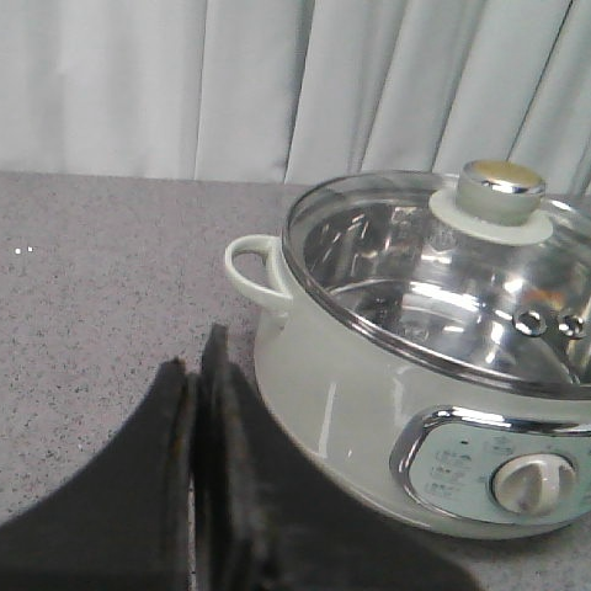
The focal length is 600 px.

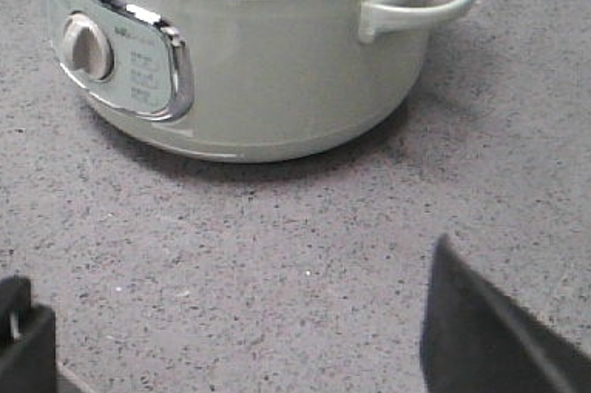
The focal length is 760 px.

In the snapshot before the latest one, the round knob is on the right.
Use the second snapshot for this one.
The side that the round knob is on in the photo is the left.
